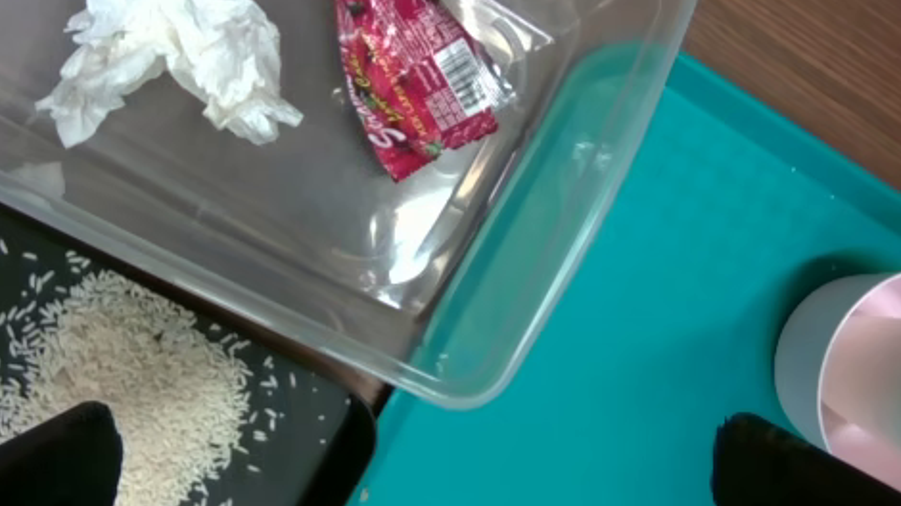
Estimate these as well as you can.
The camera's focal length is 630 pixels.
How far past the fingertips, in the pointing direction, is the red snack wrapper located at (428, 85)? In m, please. Roughly 0.210 metres.
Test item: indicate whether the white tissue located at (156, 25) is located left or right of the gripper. Left, no doubt.
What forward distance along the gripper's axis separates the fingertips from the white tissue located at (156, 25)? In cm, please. That'd be 17.6 centimetres.
